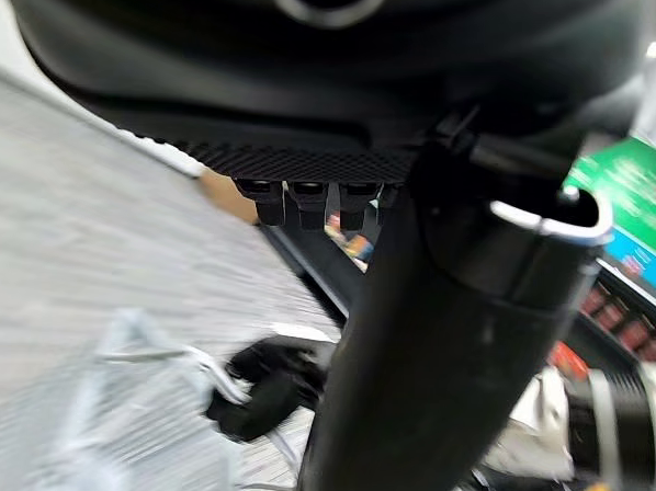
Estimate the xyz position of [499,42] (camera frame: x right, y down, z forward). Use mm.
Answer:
(22, -26, 44)

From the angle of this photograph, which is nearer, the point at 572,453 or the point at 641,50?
the point at 641,50

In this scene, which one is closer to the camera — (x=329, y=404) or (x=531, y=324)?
(x=531, y=324)

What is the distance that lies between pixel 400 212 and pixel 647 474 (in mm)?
257

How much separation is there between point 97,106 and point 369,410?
0.255ft

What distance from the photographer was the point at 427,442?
0.232 feet

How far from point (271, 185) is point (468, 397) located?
98 millimetres

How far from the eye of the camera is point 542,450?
204 mm

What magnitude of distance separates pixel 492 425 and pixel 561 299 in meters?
0.031

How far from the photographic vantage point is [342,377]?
0.080 meters

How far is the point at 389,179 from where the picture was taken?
79 millimetres

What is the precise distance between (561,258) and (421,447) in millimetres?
51

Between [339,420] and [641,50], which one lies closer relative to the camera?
[641,50]

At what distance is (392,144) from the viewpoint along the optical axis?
59 mm

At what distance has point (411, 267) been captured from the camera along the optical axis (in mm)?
61

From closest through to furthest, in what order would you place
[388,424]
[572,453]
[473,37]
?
[473,37]
[388,424]
[572,453]

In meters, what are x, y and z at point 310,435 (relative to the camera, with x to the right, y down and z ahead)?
(-0.005, 0.058, 0.098)

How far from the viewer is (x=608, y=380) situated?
210 mm

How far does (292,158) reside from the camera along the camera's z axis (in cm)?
7.4

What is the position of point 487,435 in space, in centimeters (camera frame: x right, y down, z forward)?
(3.3, 4.0, 6.7)

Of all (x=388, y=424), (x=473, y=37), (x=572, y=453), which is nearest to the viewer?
(x=473, y=37)

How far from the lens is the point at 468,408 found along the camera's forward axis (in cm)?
6.4

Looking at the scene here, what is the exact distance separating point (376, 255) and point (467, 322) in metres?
0.022
